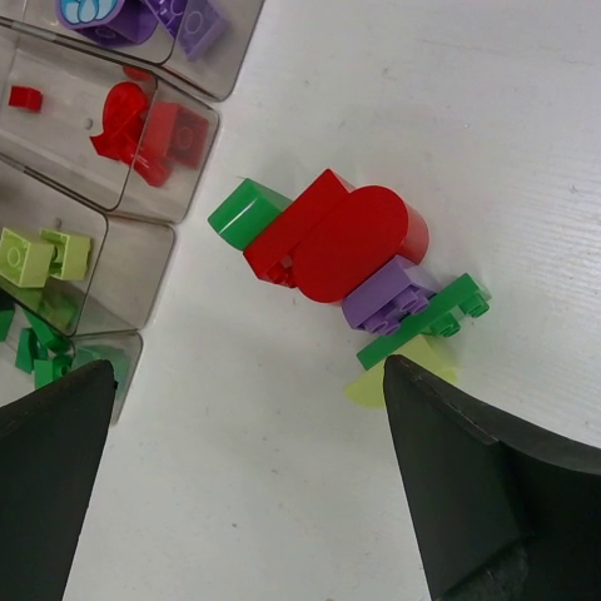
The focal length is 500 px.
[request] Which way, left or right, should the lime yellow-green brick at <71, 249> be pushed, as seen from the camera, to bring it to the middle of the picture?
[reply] right
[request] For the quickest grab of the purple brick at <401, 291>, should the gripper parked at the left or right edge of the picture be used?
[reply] right
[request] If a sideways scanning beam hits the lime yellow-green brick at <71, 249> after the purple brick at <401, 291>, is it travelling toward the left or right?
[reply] left
